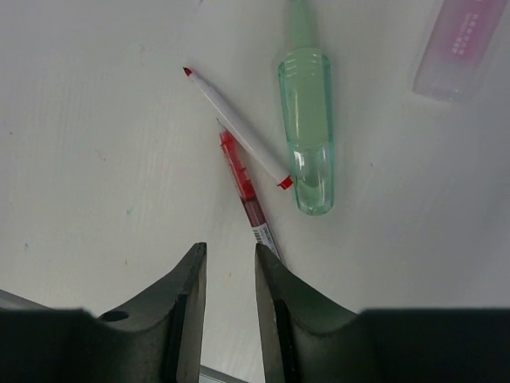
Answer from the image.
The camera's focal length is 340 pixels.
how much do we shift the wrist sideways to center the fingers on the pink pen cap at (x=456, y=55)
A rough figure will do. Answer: 11cm right.
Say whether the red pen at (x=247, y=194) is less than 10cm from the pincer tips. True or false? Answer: True.
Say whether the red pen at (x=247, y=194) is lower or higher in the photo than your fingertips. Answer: Higher.
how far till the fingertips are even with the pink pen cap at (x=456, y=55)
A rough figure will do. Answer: Roughly 8cm.
